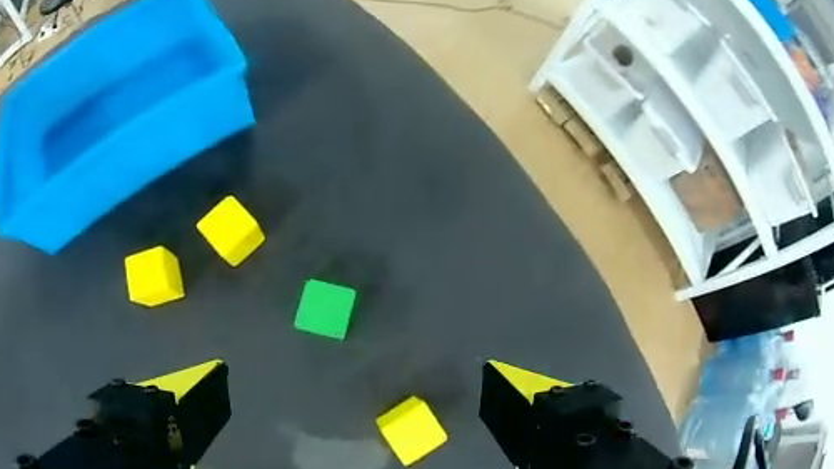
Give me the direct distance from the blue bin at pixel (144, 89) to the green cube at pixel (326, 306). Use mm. 280 mm.
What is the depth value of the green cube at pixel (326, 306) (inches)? 7.8 in.
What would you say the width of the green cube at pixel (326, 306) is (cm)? 3.0 cm.
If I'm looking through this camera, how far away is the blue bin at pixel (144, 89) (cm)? 26.9 cm.
